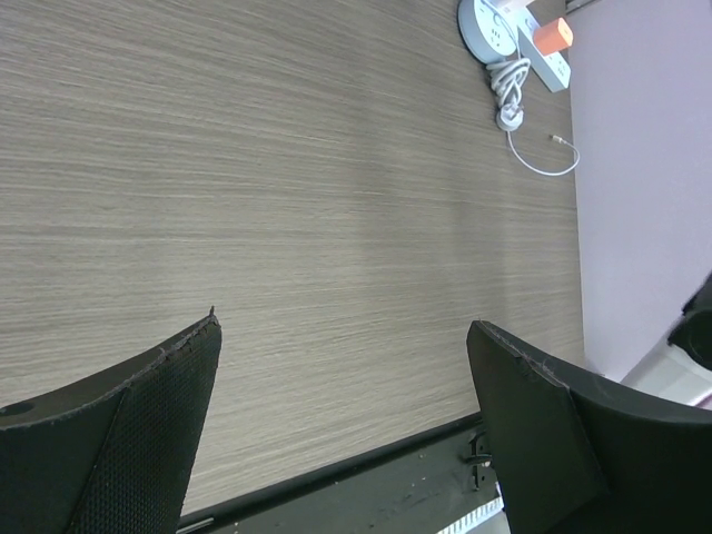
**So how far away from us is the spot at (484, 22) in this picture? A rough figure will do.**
~23 inches.

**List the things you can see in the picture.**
There are two dark gripper fingers, a wood-grain tabletop, a power strip with an orange item on it, a bundled white cable, a pale purple panel, and a black and white object at the right edge.

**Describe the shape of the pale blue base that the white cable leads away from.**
It is rounded, like a disc.

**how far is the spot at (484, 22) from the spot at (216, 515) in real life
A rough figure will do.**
~26 inches.

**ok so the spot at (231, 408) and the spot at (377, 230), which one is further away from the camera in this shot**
The spot at (377, 230).

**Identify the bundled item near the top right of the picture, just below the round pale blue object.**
It is a coiled white cable.

